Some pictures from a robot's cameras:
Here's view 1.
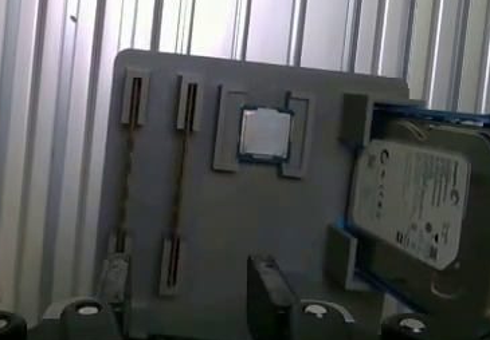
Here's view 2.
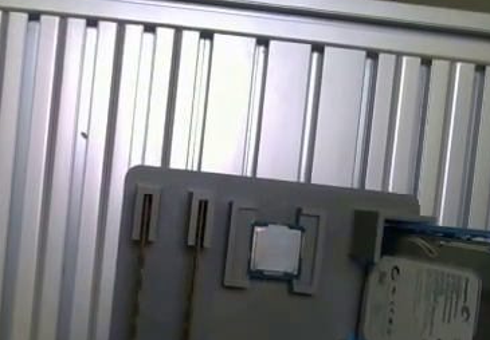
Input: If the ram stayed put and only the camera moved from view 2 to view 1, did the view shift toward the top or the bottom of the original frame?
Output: the bottom
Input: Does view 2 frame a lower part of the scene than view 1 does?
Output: no
